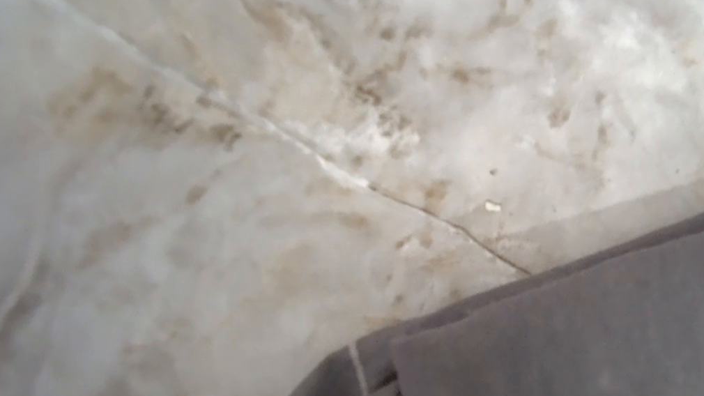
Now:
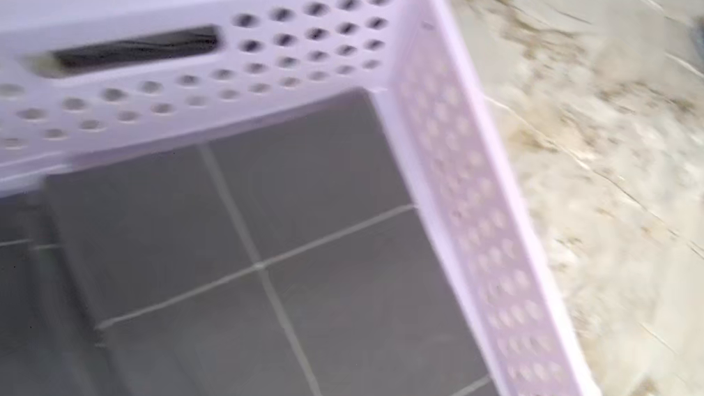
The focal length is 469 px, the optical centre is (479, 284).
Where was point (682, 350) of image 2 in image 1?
out of view
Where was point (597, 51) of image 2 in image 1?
out of view
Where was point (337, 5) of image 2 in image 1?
out of view
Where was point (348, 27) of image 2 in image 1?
out of view
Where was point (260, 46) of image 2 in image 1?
out of view
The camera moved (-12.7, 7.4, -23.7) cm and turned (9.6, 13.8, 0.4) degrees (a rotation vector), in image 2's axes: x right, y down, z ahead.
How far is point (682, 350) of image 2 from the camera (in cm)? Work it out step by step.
Match in image 1: out of view, so can't triangulate
Estimated depth ≈ 32.8 cm
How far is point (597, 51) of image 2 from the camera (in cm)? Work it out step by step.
Match in image 1: out of view, so can't triangulate
Estimated depth ≈ 33.4 cm
